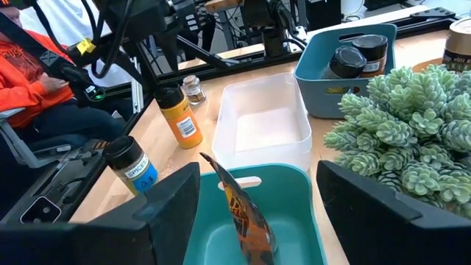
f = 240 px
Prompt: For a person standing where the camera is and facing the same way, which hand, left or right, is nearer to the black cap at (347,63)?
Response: Right

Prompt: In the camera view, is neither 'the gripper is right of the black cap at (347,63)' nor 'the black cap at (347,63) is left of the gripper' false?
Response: No

